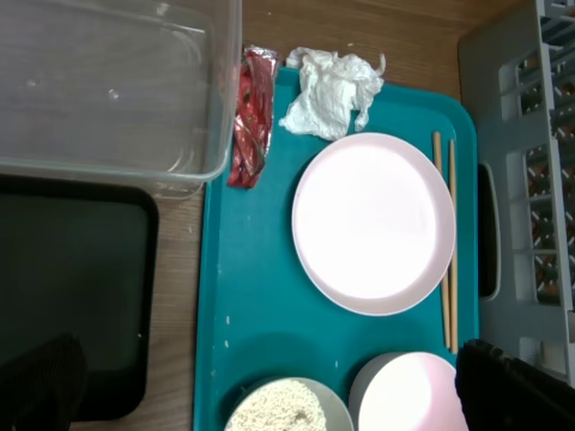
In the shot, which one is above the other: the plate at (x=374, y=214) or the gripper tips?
the plate at (x=374, y=214)
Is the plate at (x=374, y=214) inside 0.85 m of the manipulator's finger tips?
yes
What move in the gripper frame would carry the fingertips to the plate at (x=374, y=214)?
0.109 m right, 0.111 m down, 0.308 m forward
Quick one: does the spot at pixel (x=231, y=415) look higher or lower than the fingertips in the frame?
lower
